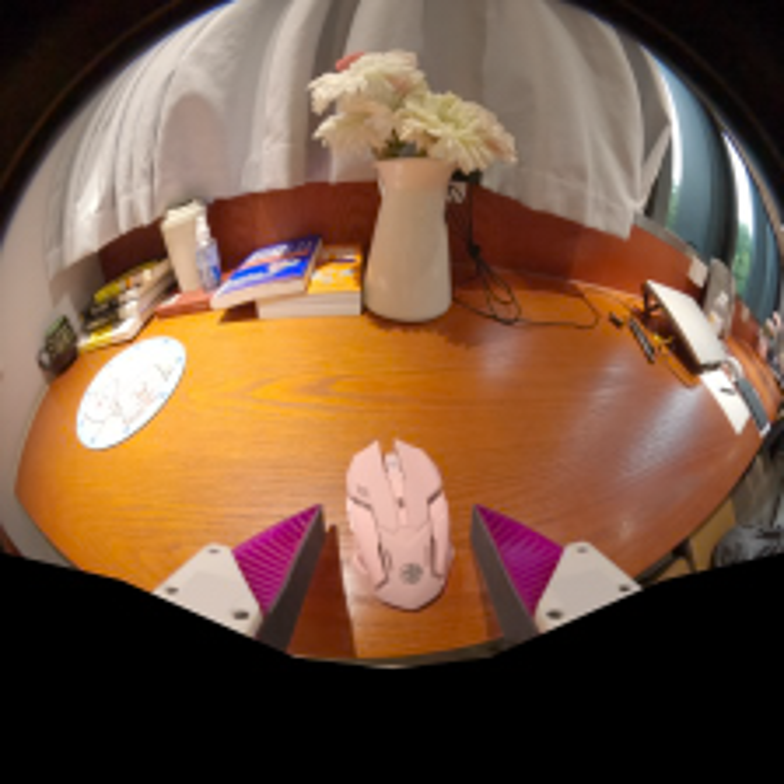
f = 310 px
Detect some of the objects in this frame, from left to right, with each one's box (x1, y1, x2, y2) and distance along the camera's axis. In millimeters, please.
1. book: [154, 290, 210, 318], 412 mm
2. white cup: [161, 200, 206, 290], 337 mm
3. clear plastic bottle: [196, 214, 220, 290], 386 mm
4. book: [210, 234, 322, 308], 403 mm
5. book: [256, 245, 364, 318], 393 mm
6. pink computer mouse: [346, 441, 455, 609], 177 mm
7. white vase: [364, 158, 455, 322], 353 mm
8. black cable: [448, 182, 602, 329], 510 mm

